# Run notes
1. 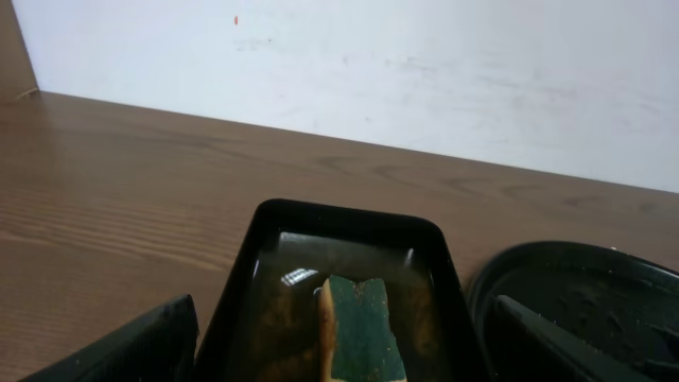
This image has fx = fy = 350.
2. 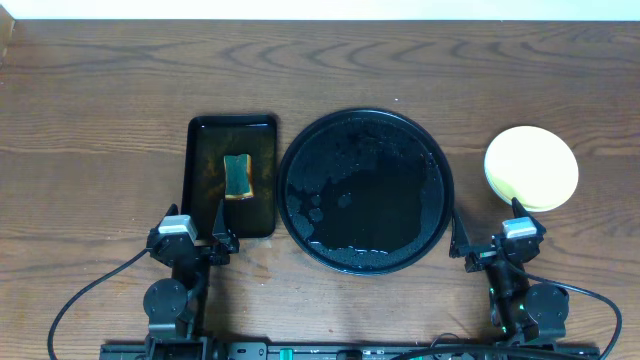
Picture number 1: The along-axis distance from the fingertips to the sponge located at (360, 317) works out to 11.6 centimetres.
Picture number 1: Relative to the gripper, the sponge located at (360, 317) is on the right.
